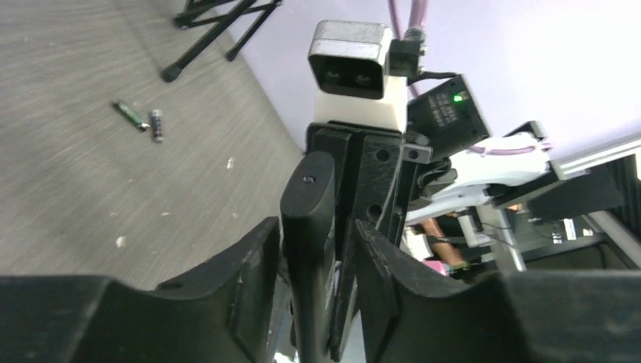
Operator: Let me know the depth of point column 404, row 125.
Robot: Approximately 20.1 cm.
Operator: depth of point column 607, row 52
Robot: Approximately 66.1 cm.
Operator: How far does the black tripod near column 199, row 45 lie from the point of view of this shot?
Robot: Approximately 43.9 cm.
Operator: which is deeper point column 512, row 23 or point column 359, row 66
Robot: Point column 512, row 23.
